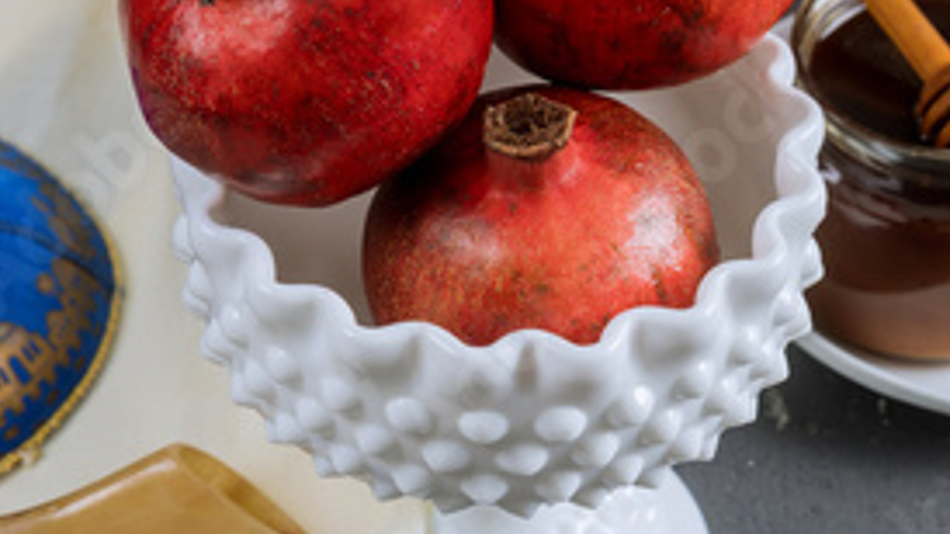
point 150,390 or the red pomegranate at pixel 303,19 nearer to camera red pomegranate at pixel 303,19
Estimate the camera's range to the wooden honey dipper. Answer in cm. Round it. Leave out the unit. 68
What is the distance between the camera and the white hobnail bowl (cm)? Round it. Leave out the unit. 54
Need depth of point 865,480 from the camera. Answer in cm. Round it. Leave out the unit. 71
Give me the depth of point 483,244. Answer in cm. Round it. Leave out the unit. 56
